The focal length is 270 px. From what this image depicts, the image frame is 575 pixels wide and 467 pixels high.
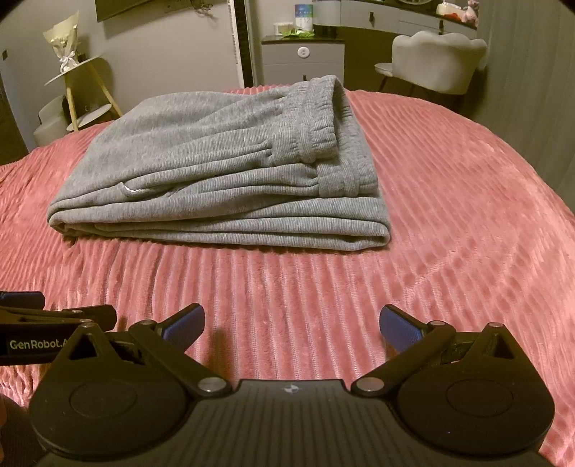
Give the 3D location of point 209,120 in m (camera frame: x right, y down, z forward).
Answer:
(-0.091, -0.140, 0.268)

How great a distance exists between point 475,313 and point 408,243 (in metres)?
0.084

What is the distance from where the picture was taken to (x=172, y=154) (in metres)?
0.208

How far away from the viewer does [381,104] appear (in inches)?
15.84

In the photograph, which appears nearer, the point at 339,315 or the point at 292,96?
the point at 339,315

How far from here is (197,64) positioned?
4.451ft

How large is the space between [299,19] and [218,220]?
150.9 centimetres

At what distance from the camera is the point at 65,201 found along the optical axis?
19.2 cm

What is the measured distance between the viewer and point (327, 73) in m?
1.099

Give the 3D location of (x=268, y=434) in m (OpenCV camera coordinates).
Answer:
(-0.004, 0.037, 0.043)

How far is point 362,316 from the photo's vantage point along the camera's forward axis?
0.579ft

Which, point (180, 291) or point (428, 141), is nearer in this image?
point (180, 291)

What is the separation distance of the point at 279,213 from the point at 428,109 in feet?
1.320

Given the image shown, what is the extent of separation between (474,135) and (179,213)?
1.534 feet

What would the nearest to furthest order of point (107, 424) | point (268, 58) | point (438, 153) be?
point (107, 424) < point (438, 153) < point (268, 58)

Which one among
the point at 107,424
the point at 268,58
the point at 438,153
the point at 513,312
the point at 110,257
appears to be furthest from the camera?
the point at 268,58

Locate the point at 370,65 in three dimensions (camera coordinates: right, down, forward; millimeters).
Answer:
(397, -906, 1089)

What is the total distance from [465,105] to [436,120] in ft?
4.033

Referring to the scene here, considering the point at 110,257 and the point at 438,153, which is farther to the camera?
the point at 438,153

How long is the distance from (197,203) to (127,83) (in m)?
1.927

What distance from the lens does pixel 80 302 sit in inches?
7.01

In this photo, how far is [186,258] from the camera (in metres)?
0.210

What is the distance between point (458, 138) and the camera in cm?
34.5
